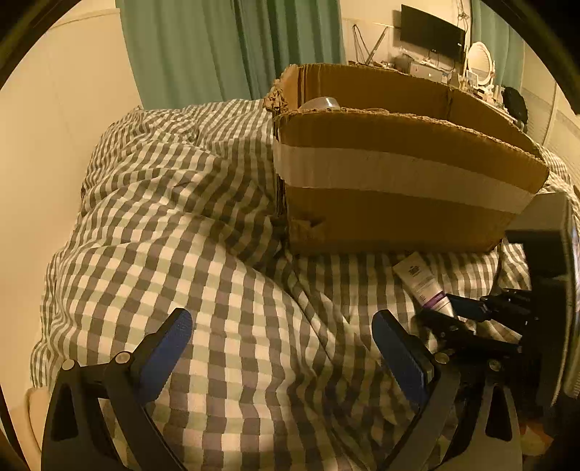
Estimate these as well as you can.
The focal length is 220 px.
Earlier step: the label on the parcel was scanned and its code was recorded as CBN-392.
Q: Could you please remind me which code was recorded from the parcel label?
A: The code was CBN-392.
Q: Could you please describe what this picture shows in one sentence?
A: A brown cardboard box sits on a rumpled checked bedcover in a room with green curtains, with black robotic grippers in the foreground.
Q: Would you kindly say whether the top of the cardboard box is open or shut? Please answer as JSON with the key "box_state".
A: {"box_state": "open"}
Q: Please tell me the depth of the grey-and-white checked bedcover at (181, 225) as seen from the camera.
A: Roughly 16.5 centimeters
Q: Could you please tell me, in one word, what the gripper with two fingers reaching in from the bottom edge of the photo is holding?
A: Nothing
